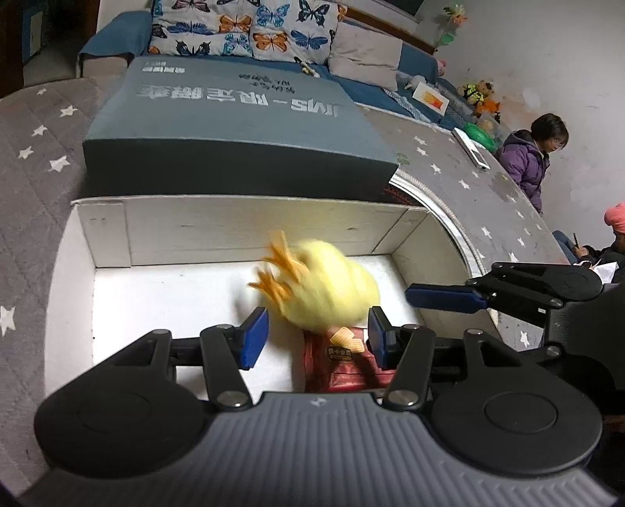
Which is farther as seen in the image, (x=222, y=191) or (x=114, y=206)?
(x=222, y=191)

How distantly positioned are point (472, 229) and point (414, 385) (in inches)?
15.56

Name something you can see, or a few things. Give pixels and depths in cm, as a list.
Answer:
- yellow plush chick (328, 289): 15.2 cm
- white open box (242, 224): 18.8 cm
- red snack packet (340, 367): 17.0 cm
- grey-blue lidded box (234, 129): 20.8 cm

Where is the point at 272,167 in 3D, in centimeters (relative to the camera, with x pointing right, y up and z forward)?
(-3.7, 6.1, 22.7)

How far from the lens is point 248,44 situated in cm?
133.3

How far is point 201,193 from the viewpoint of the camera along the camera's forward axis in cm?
22.1

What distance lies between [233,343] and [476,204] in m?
0.481

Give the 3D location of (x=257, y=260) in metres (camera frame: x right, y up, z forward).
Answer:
(-0.048, -0.013, 0.226)

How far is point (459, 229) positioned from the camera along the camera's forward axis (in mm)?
386

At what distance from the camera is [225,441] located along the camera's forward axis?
43 mm

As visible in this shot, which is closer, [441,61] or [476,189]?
[476,189]

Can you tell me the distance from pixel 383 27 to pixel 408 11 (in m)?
0.714

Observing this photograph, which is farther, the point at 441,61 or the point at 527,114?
the point at 441,61

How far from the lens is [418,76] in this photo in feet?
6.584

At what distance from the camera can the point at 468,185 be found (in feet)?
1.635

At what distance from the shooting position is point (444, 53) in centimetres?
213.2

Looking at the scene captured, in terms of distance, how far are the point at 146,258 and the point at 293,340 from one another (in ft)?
0.392

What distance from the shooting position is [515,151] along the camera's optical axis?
118.1cm
